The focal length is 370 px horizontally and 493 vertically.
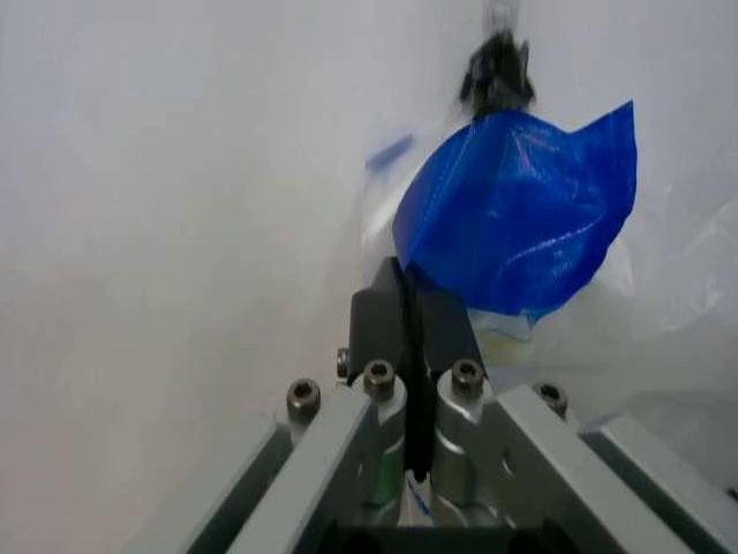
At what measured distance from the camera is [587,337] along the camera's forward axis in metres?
0.426

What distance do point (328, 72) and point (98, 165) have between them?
0.264 m

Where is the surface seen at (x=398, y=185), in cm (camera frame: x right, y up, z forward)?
(3.3, 7.3, 39.6)

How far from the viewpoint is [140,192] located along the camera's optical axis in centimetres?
42.1

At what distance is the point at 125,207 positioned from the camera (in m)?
0.422

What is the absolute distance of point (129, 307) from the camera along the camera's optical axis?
446mm

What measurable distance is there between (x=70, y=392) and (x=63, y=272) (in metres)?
0.116

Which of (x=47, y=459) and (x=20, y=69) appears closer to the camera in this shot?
(x=20, y=69)

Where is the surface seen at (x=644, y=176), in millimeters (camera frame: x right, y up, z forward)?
(346, 96, 467)

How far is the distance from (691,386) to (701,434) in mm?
64

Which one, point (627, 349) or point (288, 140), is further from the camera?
point (627, 349)

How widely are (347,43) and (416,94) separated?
87mm

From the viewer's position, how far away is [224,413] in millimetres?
484

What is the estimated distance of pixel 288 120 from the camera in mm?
420

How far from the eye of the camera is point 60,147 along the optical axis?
1.324ft

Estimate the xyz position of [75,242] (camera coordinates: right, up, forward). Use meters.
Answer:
(-0.332, 0.030, 0.425)

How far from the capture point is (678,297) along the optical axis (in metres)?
0.508

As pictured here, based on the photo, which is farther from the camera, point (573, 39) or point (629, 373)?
point (629, 373)

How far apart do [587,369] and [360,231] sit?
29.0 cm

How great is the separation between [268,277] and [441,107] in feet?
0.827

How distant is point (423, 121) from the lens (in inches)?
17.03
